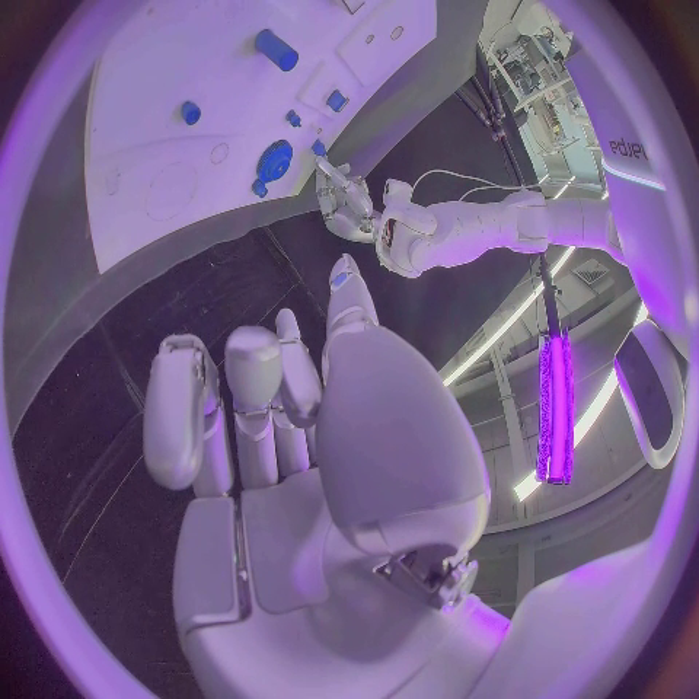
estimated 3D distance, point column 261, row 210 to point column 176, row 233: 7.3 in
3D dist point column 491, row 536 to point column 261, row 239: 87.8 in
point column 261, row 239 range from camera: 32.5 in
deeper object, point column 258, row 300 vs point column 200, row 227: point column 258, row 300
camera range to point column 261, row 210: 13.1 in
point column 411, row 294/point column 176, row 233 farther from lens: point column 411, row 294
